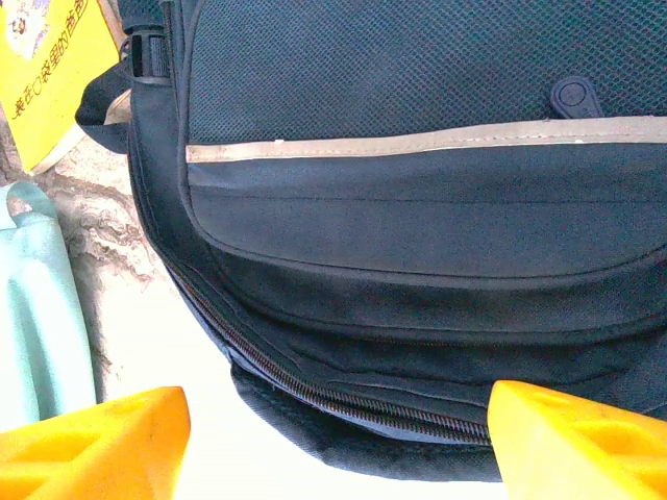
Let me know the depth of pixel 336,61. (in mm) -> 184mm
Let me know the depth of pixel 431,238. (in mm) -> 161mm
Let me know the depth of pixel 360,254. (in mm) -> 173mm
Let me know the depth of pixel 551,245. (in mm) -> 144mm
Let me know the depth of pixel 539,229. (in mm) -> 147mm
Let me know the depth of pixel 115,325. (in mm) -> 320mm
